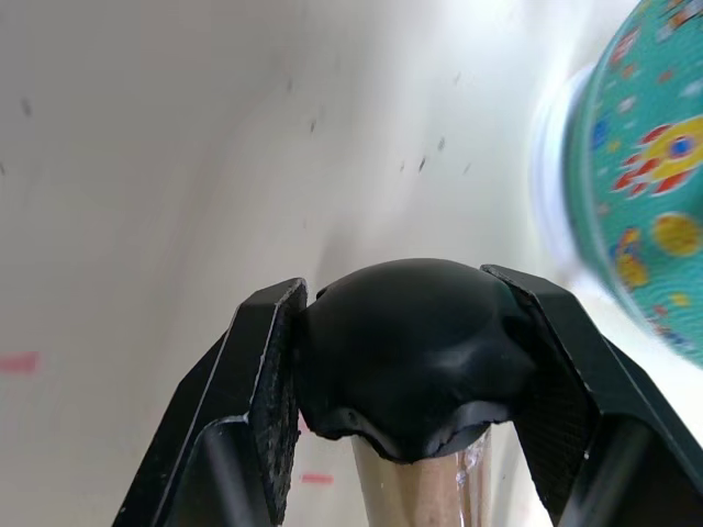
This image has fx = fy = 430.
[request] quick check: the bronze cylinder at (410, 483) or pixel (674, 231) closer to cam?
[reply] the bronze cylinder at (410, 483)
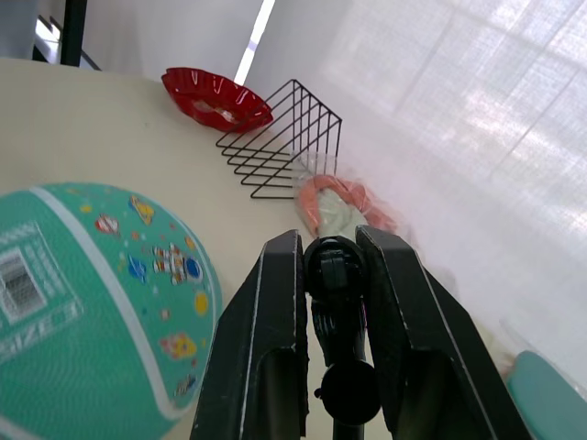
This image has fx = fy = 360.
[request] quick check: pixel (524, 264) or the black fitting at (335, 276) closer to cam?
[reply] the black fitting at (335, 276)
